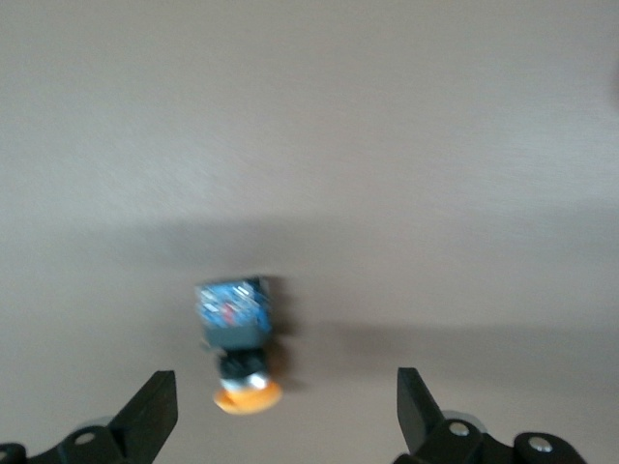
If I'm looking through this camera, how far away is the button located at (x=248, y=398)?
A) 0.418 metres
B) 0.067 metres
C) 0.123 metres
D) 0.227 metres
D)
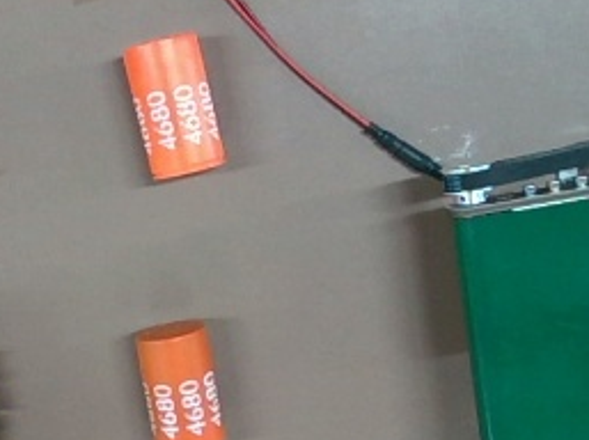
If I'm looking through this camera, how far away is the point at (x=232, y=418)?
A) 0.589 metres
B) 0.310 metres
A)
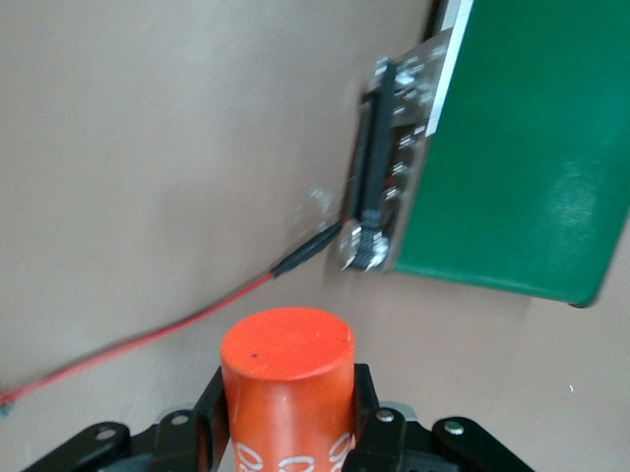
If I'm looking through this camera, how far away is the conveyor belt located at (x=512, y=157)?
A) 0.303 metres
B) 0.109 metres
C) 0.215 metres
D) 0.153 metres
C)
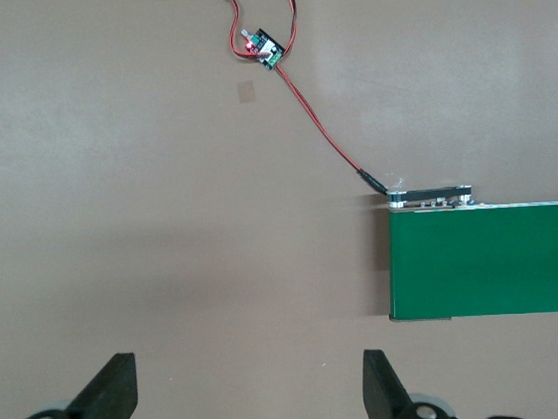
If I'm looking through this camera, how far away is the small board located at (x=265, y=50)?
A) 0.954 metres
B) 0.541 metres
B)
